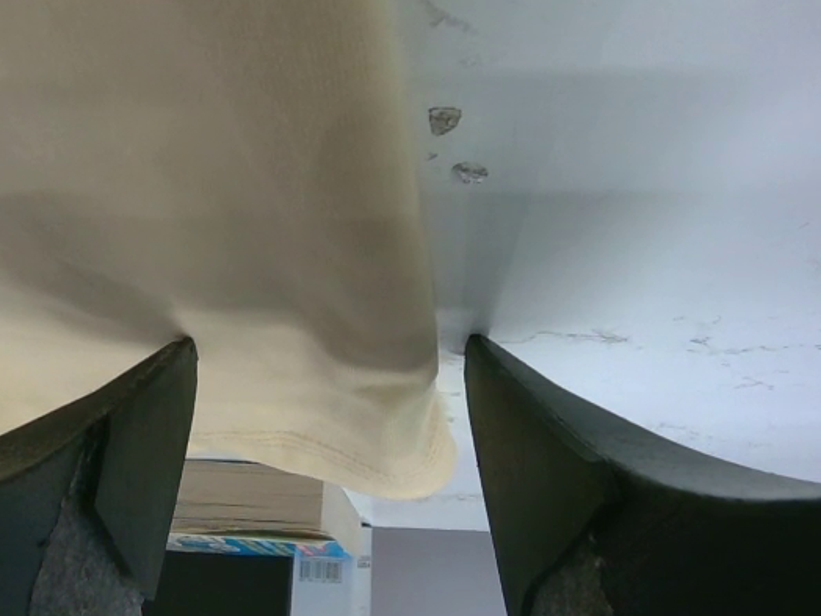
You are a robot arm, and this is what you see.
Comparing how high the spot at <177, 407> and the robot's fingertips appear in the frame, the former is lower.
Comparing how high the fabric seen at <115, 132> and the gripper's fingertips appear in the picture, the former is higher.
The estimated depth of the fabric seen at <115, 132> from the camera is 89 millimeters.
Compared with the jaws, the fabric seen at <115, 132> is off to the left.
